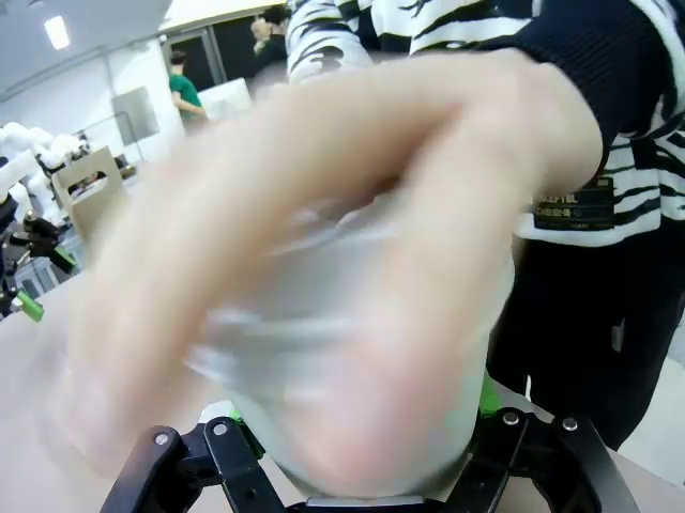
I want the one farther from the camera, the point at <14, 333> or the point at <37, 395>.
the point at <14, 333>
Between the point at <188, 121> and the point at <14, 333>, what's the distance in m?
4.07 m
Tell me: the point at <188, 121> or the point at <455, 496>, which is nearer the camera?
the point at <455, 496>
